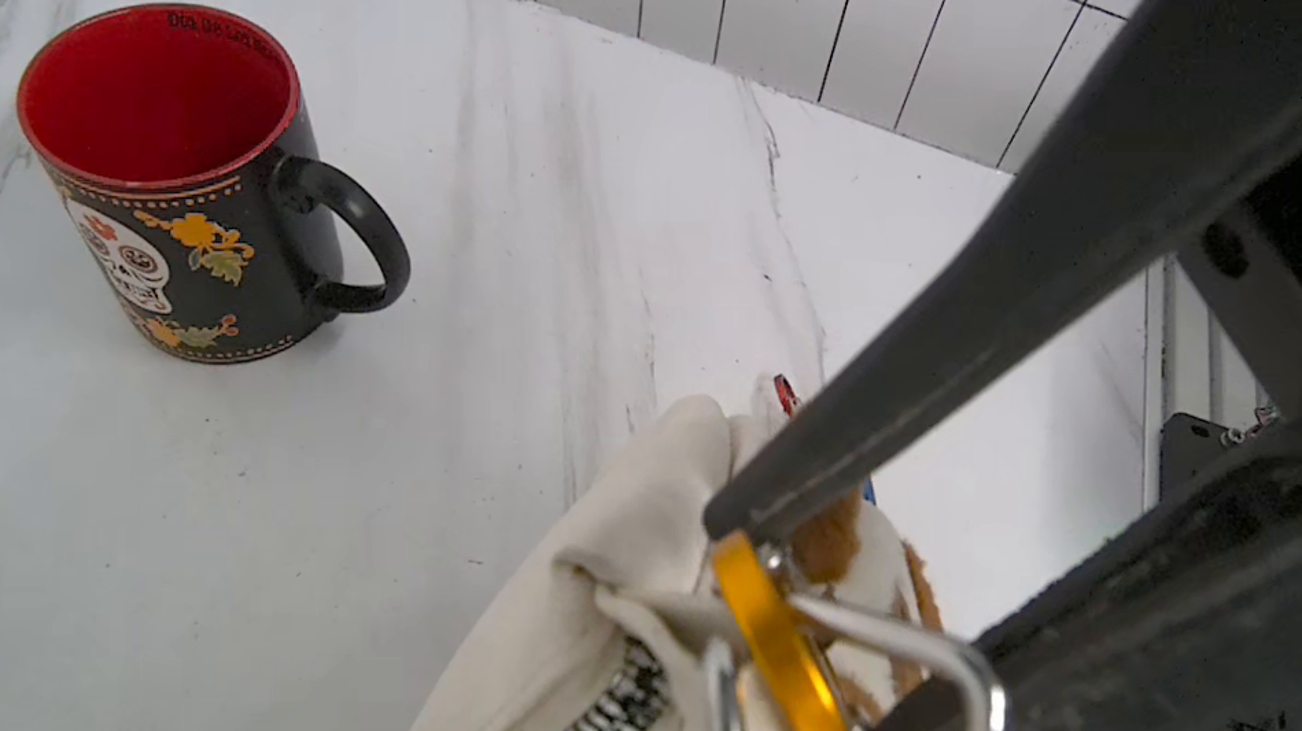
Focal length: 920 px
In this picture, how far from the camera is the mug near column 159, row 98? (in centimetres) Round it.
40 centimetres
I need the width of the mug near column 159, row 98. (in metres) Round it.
0.10 metres
